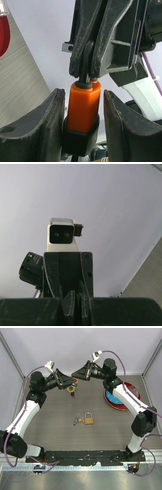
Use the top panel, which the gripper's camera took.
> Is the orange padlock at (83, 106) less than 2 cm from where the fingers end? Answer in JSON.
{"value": false}
